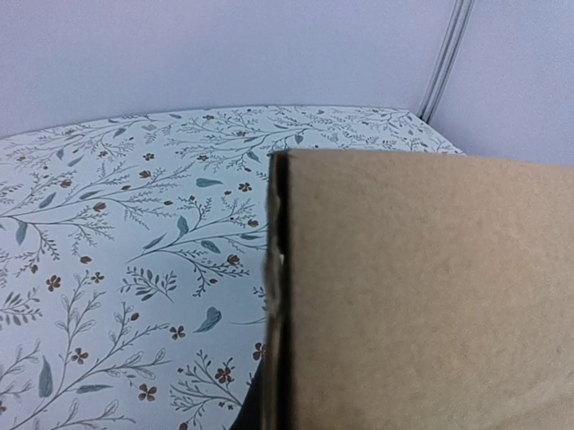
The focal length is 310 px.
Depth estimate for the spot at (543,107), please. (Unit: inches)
Somewhere near 16.9in.
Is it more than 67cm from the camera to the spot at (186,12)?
no
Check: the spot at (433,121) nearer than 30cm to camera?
no
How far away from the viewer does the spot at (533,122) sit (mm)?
I'd say 459mm.
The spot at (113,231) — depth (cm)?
Estimated at 27.7cm.
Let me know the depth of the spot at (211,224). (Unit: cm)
It's 30.9cm away.
